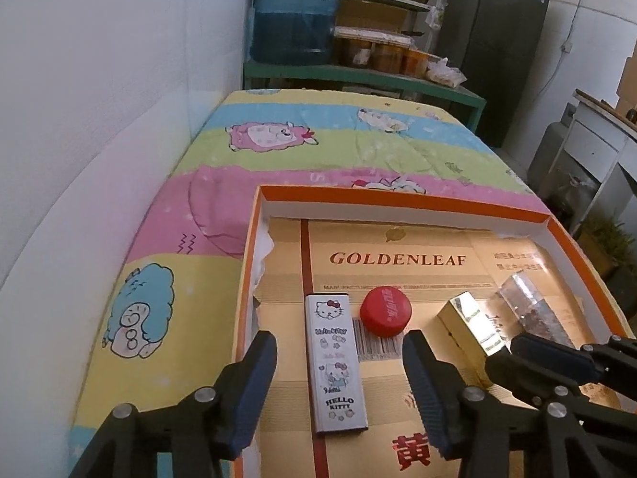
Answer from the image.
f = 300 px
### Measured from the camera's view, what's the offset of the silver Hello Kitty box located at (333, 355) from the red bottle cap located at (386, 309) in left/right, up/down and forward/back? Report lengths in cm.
left 3.0 cm, down 2.0 cm, back 2.1 cm

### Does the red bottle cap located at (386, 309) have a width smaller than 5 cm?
yes

